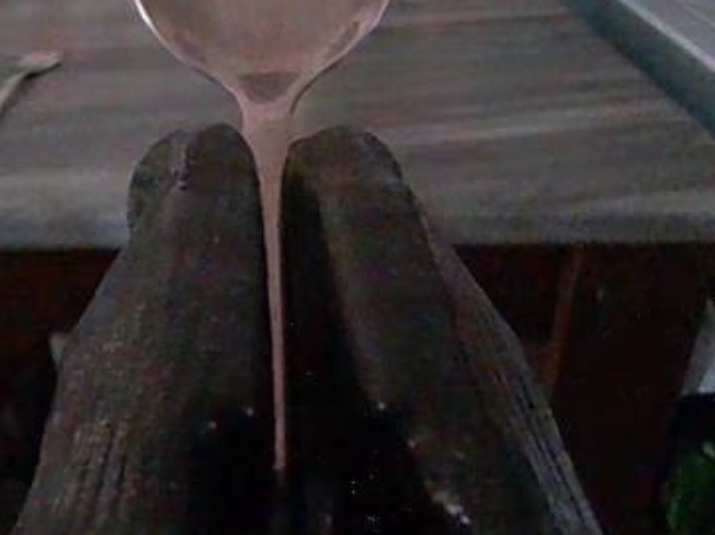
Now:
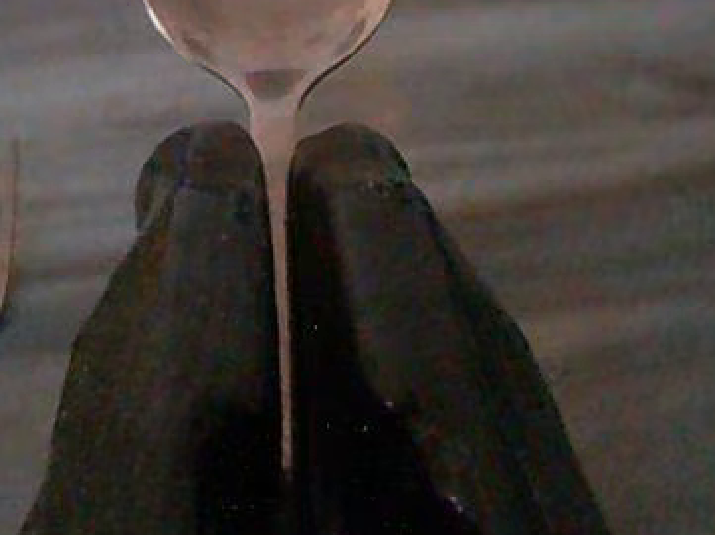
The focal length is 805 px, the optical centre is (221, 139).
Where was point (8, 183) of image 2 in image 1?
[56, 32]
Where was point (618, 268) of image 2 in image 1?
hidden
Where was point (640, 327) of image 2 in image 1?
hidden
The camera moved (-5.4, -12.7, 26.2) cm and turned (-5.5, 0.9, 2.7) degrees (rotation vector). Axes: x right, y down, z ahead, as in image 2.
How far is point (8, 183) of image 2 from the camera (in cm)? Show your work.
Match in image 1: (56, 32)
Lens distortion: small
With the camera's turn undone = (56, 32) rotated by (5.5, -0.9, -2.7) degrees = (33, -40)
Disparity in y = -40 - 183 = -223 px
Pixels from centre = -40 - 139 = -179 px
Depth = (focal length × move down - pixels from centre × move ahead) / disparity = (805 × (-12.7) - (-179) × 26.2) / (-223) = (-10223.5 - (-4689.8)) / (-223) = -5533.7 / (-223) = 24.8 cm
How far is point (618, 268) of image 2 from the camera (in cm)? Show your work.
Match in image 1: hidden, so can't triangulate
Depth ≈ 19.7 cm
